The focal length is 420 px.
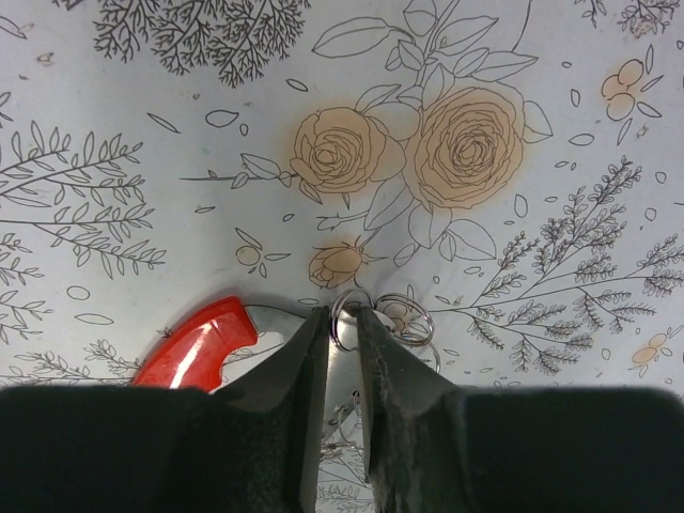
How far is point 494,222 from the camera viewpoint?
0.481ft

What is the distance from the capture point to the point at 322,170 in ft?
0.410

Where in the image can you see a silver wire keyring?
(350, 305)

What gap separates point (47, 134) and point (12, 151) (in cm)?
1.1

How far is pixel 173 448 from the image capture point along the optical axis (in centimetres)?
3.1

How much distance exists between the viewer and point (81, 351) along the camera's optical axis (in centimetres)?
14.5

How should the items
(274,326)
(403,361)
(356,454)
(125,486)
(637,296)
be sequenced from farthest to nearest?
(356,454) > (637,296) > (274,326) > (403,361) > (125,486)

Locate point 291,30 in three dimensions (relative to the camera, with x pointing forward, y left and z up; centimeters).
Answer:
(10.4, 1.4, 5.8)

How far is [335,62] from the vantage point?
4.31 inches

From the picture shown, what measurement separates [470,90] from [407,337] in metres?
0.095

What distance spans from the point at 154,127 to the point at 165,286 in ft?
0.170

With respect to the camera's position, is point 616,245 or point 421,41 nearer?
point 421,41

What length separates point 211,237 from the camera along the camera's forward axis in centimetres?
13.0

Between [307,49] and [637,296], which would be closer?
[307,49]

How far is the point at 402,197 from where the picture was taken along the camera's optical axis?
135 mm

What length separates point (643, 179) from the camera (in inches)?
5.82

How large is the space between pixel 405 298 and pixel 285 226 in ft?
0.179

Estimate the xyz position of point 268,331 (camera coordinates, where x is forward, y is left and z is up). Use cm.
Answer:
(15.5, 2.8, -2.6)
